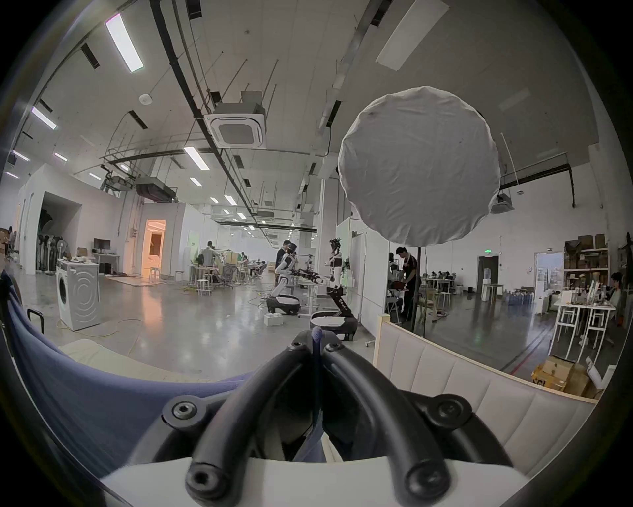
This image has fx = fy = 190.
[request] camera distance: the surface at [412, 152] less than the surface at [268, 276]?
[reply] Yes
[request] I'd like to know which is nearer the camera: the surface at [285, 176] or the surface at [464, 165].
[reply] surface at [464, 165]
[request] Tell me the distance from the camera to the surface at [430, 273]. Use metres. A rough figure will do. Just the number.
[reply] 7.37
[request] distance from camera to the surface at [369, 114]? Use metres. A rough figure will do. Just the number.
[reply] 0.66
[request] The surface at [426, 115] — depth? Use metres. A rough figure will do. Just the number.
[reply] 0.56
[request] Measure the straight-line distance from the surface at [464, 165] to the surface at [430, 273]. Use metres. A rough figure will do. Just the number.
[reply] 8.18
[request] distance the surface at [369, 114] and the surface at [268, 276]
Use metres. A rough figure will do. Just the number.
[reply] 6.70
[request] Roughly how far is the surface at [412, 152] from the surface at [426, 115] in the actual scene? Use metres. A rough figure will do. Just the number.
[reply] 0.19
